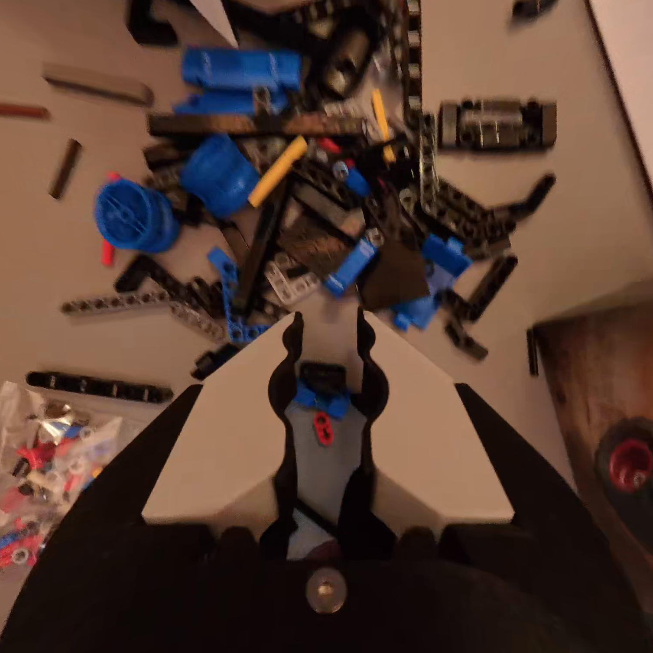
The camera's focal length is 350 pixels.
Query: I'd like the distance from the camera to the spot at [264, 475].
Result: By my estimate, the spot at [264, 475] is 67 mm from the camera.
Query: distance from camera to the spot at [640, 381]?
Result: The spot at [640, 381] has a depth from the camera of 120 mm.
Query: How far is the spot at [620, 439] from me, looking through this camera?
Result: The spot at [620, 439] has a depth from the camera of 133 mm.
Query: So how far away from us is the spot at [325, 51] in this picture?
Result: The estimated depth of the spot at [325, 51] from the camera is 177 mm.
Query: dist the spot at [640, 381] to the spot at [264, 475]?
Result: Measured in 3D, the distance from the spot at [640, 381] to the spot at [264, 475] is 134 mm.
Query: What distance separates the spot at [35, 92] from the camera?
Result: Relative to the camera, the spot at [35, 92] sits at a depth of 195 mm.
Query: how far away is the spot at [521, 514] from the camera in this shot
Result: By my estimate, the spot at [521, 514] is 61 mm from the camera.
